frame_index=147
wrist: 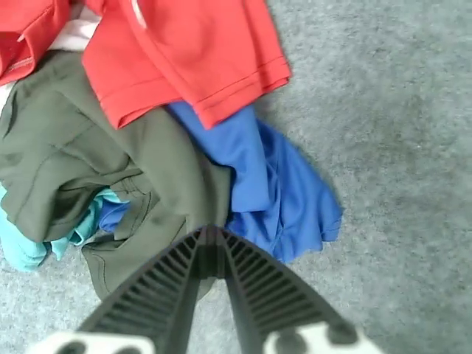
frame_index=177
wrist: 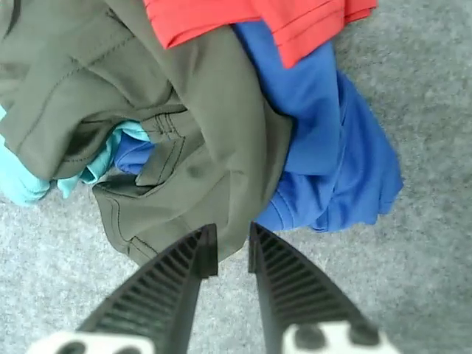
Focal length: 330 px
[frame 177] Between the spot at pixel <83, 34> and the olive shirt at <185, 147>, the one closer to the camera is the spot at pixel <83, 34>.
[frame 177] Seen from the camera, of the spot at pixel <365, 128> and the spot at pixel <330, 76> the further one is the spot at pixel <365, 128>.
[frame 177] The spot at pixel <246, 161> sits 17.8 centimeters from the camera.
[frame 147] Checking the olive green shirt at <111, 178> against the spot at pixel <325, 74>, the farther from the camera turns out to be the spot at pixel <325, 74>.
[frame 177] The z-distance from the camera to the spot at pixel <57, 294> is 28.2 centimeters.
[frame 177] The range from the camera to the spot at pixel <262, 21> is 16.3 centimeters.
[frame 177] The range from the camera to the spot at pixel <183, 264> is 10.5 centimeters.
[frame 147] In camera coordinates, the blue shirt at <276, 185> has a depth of 25.2 centimeters.
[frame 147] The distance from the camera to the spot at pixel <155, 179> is 21.9 centimeters.
